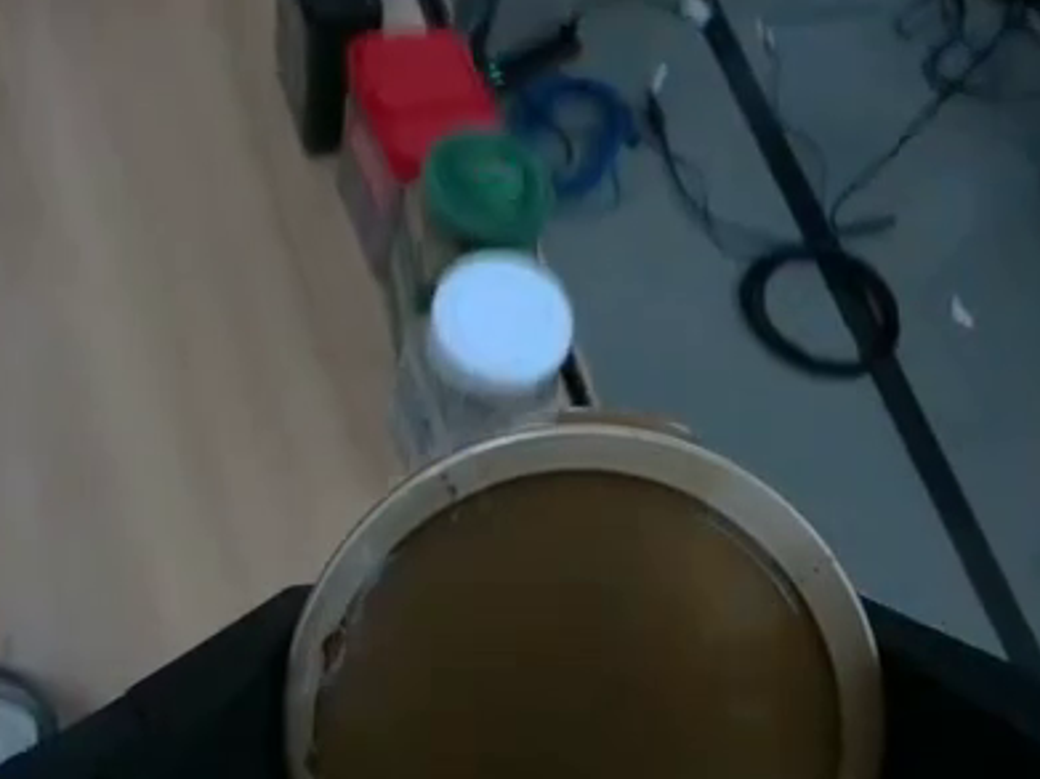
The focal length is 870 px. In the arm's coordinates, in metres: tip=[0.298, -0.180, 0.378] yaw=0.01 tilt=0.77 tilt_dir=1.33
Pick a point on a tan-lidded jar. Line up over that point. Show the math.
Tan-lidded jar: pixel (583, 684)
Spot straight below the gripper: (567, 616)
Offset right in the picture ≈ -0.007 m
Offset up in the picture ≈ -0.012 m
Picture right, in the arm's axes = (cos(yaw), sin(yaw)) = (cos(0.01), sin(0.01)) = (1.000, 0.010)
Picture up, in the arm's axes = (-sin(yaw), cos(yaw)) = (-0.010, 1.000)
Move = offset right · picture right + offset up · picture up = -0.007 · (1.000, 0.010) + (-0.012) · (-0.010, 1.000) = (-0.007, -0.012) m
New position = tip + move = (0.298, -0.180) + (-0.007, -0.012) = (0.291, -0.192) m
Length of the move = √((-0.007)² + (-0.012)²) = 0.014 m
Lined up before the move (within 0.02 m)? 0.014 < 0.02, so yes
